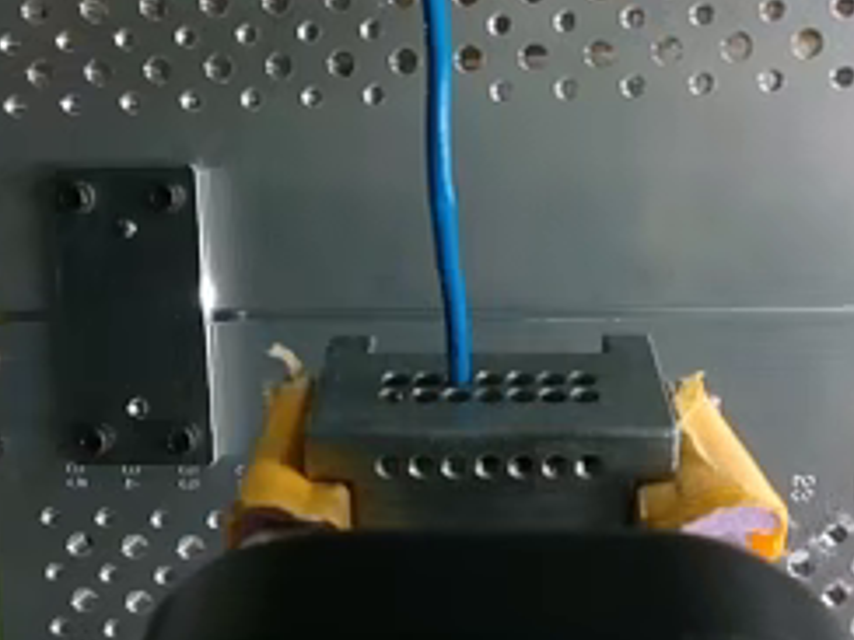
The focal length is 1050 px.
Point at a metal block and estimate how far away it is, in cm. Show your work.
Position in the image: (127, 239)
Opposite edges: (122, 172), (136, 458)
Size in pixels = √((136 - 122)² + (458 - 172)²) = 286 px
Actual size ≈ 9.5 cm
Depth = focal length × actual size / size in pixels = 1050 × 9.5 / 286 = 34.9 cm
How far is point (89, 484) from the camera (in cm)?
36.0
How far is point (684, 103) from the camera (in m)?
0.316
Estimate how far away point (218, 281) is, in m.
0.344
